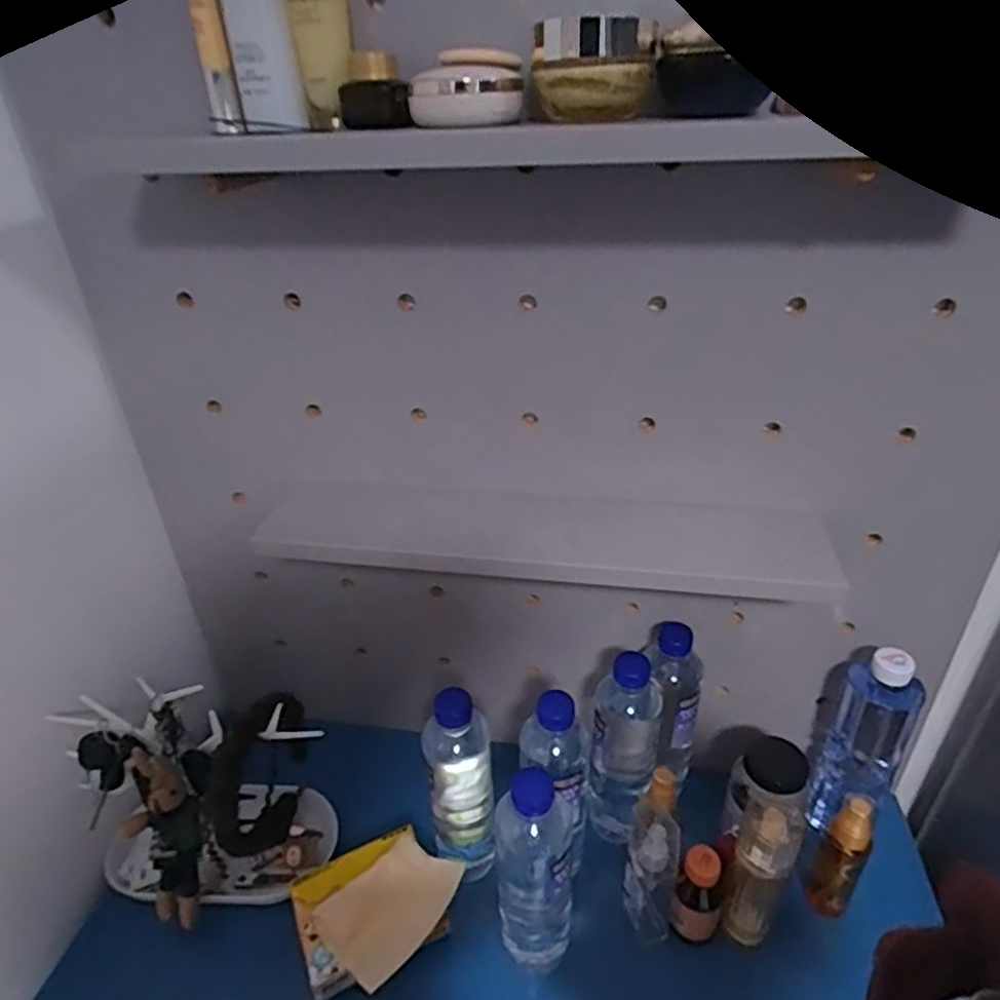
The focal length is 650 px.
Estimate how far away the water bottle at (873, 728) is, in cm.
62.4
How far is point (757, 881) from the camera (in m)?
0.537
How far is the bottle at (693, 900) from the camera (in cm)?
58.2
